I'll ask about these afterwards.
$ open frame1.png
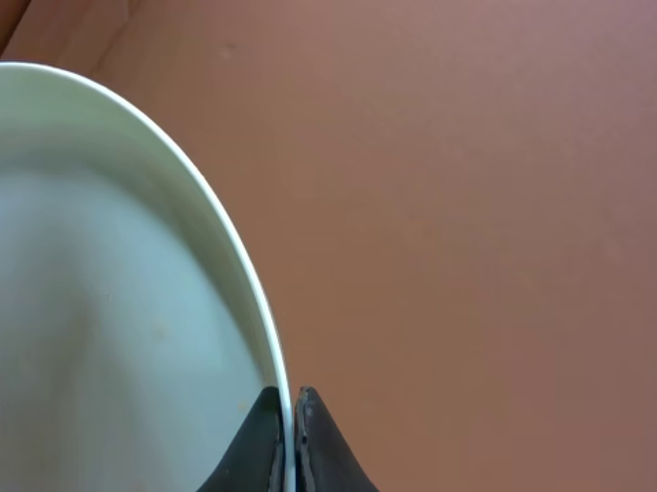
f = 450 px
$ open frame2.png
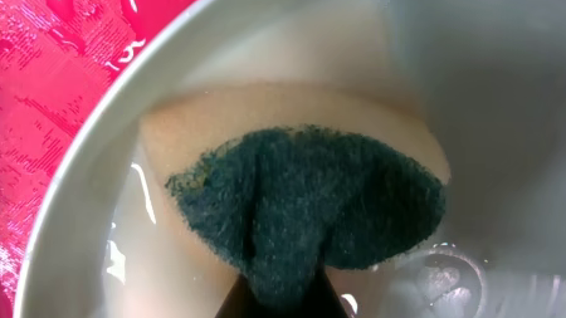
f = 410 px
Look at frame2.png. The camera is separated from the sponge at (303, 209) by 3.2 inches.
